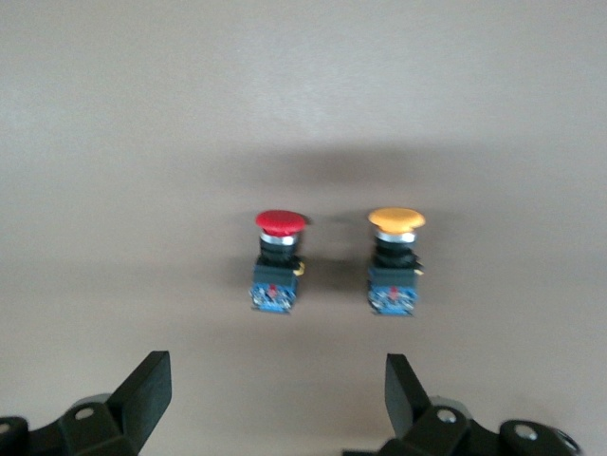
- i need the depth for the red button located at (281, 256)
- roughly 287 mm
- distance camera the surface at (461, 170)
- roughly 280 mm
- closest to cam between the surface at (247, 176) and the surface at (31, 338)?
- the surface at (247, 176)
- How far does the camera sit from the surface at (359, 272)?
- roughly 311 mm
